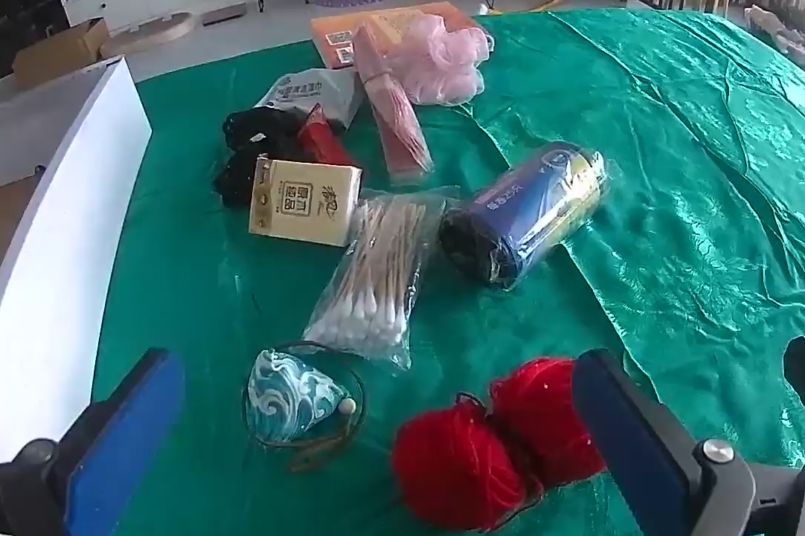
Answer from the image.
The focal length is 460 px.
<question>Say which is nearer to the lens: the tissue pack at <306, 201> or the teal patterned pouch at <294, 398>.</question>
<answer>It looks like the teal patterned pouch is nearer.</answer>
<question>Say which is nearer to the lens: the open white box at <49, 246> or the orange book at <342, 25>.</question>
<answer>It looks like the open white box is nearer.</answer>
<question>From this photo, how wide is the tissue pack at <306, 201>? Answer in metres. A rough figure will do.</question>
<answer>Somewhere near 0.05 m.</answer>
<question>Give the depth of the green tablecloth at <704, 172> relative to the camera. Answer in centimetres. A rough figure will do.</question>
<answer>About 34 cm.</answer>
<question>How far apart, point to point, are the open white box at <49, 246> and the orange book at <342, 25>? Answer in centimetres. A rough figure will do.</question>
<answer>About 46 cm.</answer>
